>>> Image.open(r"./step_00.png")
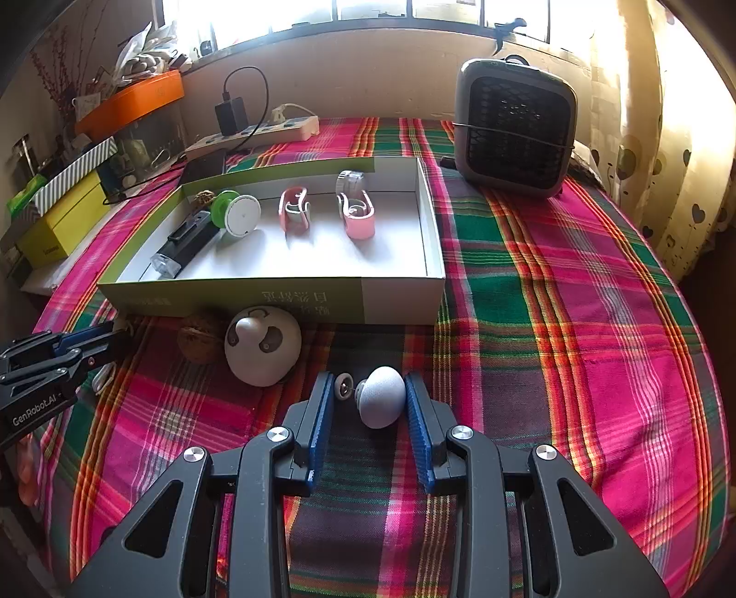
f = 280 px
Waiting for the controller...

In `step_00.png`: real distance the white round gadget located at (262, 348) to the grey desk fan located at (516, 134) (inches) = 10
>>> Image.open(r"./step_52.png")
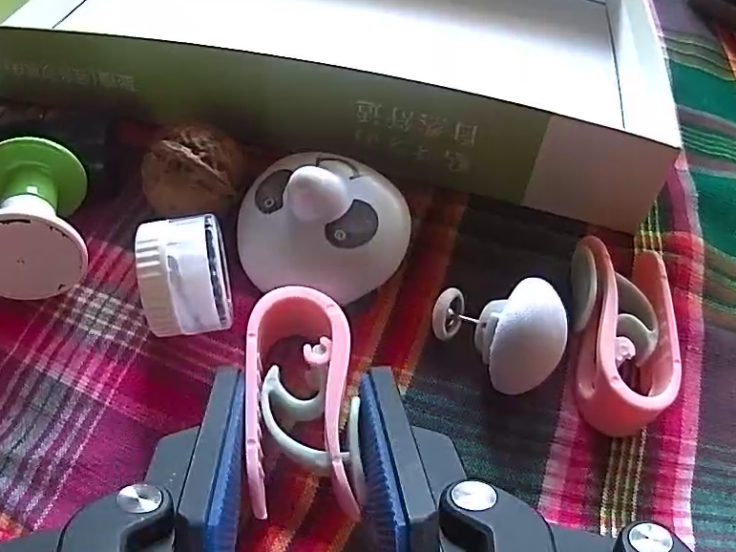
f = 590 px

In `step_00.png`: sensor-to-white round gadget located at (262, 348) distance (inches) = 5
